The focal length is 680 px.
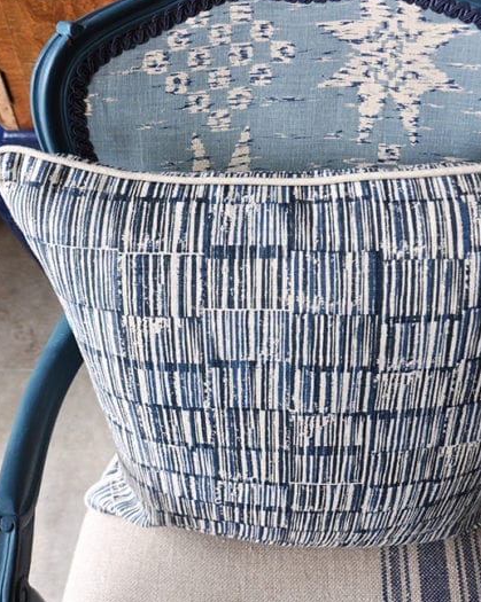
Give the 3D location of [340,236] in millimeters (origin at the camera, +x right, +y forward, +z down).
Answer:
(60, 409, -38)

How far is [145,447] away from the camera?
0.52m

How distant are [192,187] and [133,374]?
0.14m

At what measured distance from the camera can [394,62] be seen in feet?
1.73

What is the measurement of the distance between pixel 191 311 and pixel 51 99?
22 centimetres

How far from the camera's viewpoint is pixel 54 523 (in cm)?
100

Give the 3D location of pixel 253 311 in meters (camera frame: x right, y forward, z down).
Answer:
(0.01, 0.43, 0.01)

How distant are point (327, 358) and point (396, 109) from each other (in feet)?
0.74

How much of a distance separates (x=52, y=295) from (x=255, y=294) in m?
0.96

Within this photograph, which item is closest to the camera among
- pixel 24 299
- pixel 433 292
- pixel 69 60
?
pixel 433 292

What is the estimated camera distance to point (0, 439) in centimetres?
111

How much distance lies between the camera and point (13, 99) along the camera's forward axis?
88 cm

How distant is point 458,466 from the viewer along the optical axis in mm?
515

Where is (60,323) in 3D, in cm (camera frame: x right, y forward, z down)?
(-16, 62, 2)

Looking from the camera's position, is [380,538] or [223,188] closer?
[223,188]

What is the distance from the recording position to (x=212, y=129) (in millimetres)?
554

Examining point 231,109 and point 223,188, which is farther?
point 231,109

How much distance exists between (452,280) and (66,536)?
2.57 ft

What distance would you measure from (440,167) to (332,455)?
217 mm

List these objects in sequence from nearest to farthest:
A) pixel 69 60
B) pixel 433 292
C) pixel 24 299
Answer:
1. pixel 433 292
2. pixel 69 60
3. pixel 24 299

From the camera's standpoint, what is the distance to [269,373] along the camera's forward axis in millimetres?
451

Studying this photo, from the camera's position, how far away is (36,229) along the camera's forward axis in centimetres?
43

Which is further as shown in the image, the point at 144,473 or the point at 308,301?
the point at 144,473
